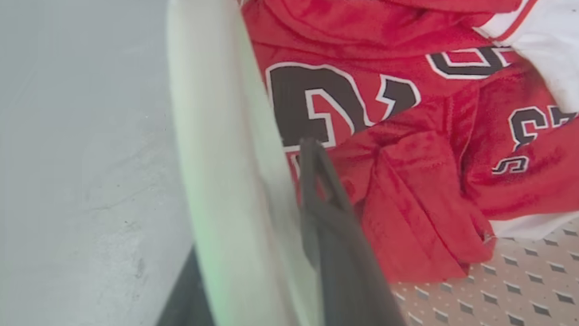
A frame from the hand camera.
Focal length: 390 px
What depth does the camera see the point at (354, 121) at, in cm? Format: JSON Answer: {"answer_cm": 22}
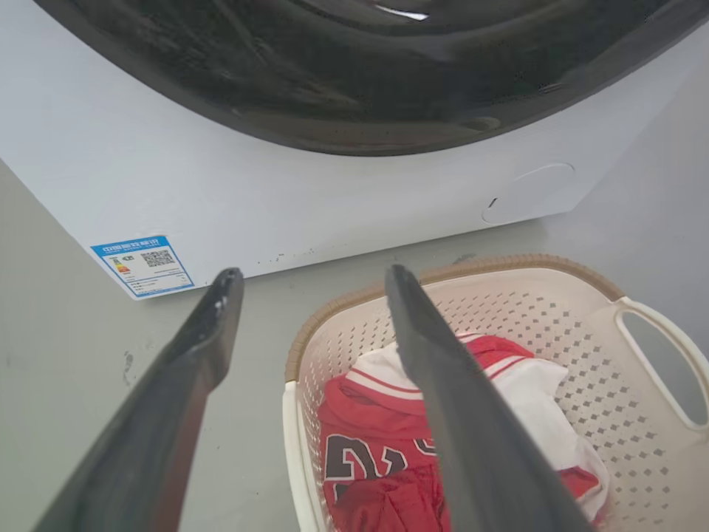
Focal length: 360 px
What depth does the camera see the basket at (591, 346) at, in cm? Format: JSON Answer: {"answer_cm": 36}
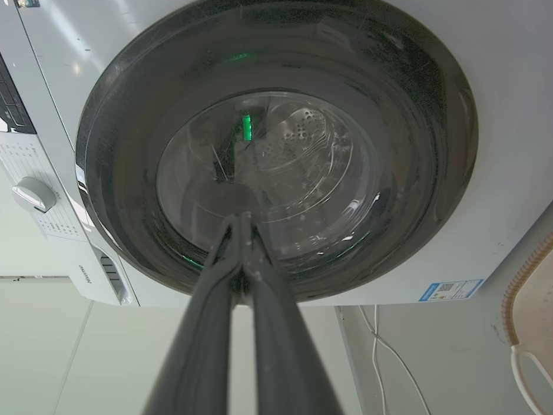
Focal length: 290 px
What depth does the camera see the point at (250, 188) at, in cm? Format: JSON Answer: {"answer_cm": 45}
